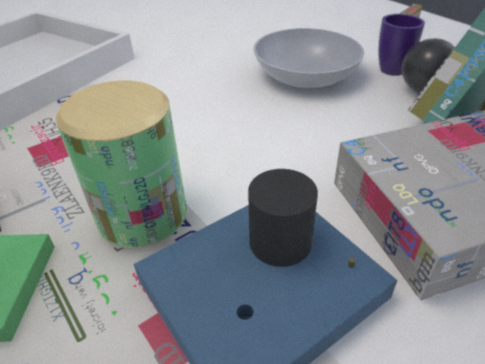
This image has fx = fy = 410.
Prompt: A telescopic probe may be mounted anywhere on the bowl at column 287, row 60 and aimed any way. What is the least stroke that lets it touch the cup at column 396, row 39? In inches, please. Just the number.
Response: 1.0

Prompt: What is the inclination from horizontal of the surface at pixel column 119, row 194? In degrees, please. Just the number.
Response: 90

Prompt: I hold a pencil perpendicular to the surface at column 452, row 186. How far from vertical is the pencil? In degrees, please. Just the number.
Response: 0

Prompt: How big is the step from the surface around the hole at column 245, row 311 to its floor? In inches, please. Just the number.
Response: 0.5

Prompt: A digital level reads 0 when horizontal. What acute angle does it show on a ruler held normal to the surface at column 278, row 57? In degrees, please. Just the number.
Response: 51

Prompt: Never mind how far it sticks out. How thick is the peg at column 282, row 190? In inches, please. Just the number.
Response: 1.8

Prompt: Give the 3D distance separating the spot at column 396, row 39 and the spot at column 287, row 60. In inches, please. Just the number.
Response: 5.8

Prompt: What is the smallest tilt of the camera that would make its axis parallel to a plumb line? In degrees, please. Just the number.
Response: 49

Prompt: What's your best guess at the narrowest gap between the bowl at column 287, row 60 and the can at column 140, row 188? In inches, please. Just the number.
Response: 7.8

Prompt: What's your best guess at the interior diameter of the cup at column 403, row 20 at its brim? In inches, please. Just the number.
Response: 1.8

